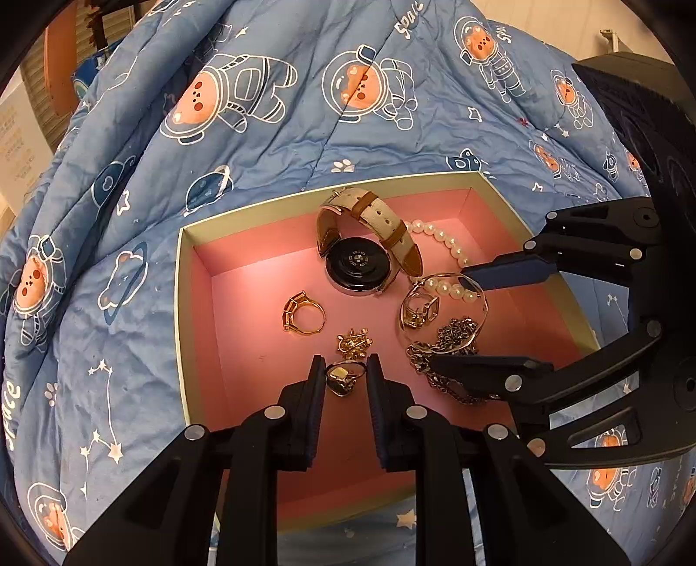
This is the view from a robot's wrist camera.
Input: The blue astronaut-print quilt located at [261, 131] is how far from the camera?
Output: around 18.4 centimetres
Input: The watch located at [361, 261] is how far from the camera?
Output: around 16.2 centimetres
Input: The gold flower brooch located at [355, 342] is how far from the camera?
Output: around 14.2 centimetres
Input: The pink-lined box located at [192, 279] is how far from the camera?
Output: around 12.5 centimetres
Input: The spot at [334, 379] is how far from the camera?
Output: around 13.4 centimetres
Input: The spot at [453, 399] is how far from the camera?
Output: around 13.2 centimetres
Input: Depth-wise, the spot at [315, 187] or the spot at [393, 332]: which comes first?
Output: the spot at [393, 332]
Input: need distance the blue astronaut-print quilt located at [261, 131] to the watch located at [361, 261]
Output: around 14.2 centimetres
